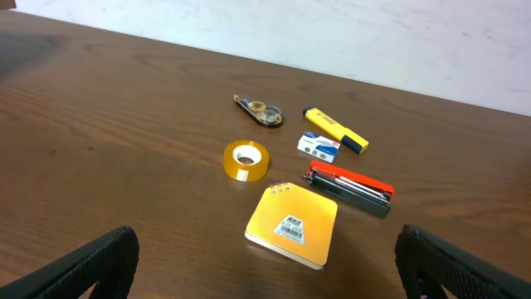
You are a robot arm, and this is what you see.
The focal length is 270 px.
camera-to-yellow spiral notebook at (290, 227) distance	26.5 centimeters
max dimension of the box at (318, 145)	5.1 centimeters
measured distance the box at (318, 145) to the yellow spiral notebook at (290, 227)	13.9 centimeters
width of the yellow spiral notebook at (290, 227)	7.8 centimeters
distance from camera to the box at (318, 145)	36.7 centimeters
